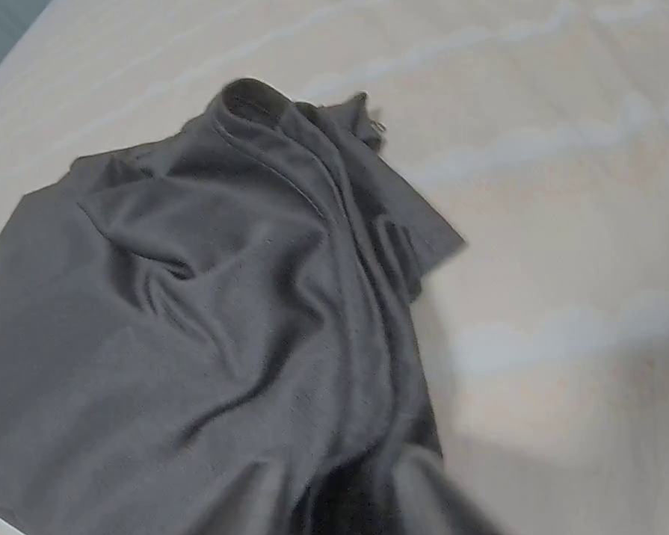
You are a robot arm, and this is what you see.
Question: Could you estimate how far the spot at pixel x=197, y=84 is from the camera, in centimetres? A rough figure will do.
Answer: It's about 25 cm away.

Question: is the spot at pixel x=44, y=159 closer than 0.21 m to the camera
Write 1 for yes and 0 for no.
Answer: 0

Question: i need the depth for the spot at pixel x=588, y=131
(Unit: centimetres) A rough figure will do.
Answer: Its depth is about 13 cm.

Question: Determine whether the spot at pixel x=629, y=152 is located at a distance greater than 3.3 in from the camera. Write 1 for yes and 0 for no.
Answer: 1

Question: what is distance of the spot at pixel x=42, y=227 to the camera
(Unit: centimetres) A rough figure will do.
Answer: Approximately 24 cm.

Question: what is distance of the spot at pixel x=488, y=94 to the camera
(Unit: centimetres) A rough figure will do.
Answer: Maybe 16 cm.

